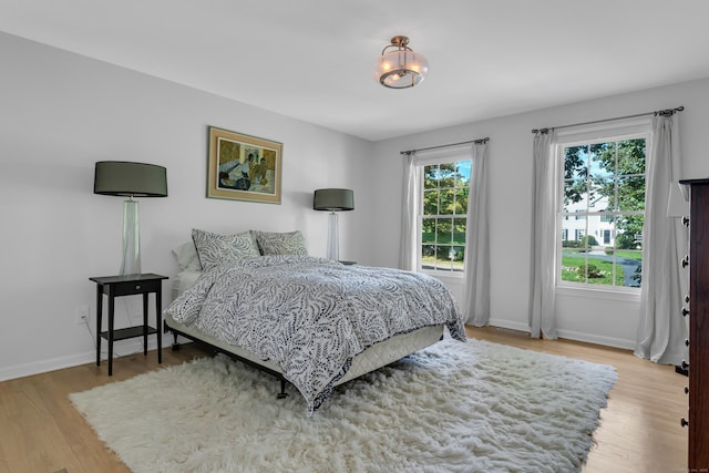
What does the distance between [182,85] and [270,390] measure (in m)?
2.93

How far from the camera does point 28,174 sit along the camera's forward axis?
2.75 m

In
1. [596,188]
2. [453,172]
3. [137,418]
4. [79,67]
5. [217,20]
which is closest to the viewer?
[137,418]

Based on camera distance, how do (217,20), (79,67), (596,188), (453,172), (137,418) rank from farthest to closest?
(453,172), (596,188), (79,67), (217,20), (137,418)

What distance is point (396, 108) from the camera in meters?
4.14

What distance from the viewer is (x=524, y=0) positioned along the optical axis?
2.22 meters

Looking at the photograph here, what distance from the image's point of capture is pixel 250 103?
13.4 feet

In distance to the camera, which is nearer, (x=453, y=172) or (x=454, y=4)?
(x=454, y=4)

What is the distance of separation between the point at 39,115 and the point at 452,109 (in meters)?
3.77

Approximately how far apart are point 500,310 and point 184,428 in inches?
142

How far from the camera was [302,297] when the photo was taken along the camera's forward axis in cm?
228

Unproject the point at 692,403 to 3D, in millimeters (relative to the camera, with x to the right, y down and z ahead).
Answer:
(1302, 644, 1428)

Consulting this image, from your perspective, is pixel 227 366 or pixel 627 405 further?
pixel 227 366

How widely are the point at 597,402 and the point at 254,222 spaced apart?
348 centimetres

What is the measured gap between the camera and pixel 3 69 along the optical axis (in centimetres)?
265

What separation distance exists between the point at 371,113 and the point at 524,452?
3614 mm

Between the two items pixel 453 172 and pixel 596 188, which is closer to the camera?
pixel 596 188

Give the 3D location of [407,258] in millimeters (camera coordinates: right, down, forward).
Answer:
(740, 312, 5219)

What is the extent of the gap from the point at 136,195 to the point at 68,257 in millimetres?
709

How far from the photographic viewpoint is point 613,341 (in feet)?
12.1

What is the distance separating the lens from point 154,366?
2.96 meters

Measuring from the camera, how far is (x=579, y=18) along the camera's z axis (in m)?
2.40

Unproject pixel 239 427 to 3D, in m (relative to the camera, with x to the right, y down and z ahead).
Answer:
(-0.62, 1.03, 2.00)
